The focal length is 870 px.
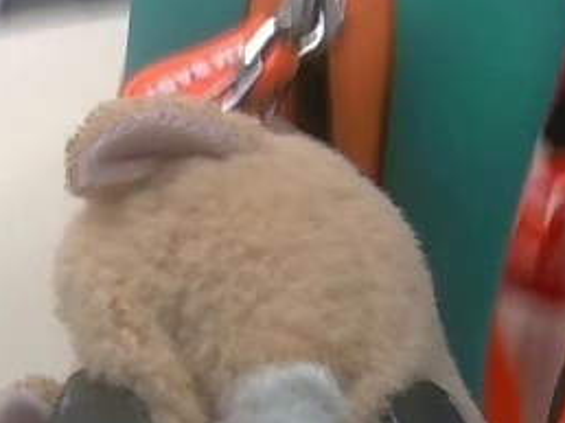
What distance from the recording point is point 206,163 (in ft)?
0.311

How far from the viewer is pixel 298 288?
3.34 inches

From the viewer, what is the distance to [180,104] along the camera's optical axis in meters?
0.094

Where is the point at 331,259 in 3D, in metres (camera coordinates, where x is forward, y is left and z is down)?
(0.088, -0.005, 0.005)

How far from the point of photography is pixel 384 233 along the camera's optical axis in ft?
0.310

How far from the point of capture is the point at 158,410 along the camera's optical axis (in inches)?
2.99

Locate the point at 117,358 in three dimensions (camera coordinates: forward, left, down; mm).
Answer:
(78, 15, 14)

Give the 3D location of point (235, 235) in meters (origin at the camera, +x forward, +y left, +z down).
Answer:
(0.088, 0.005, 0.002)

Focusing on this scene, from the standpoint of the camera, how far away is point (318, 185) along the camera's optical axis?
0.096m

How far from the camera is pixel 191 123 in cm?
9.4

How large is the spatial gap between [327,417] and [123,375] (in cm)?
1.9

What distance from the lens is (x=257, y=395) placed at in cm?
7.9

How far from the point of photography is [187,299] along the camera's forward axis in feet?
0.276
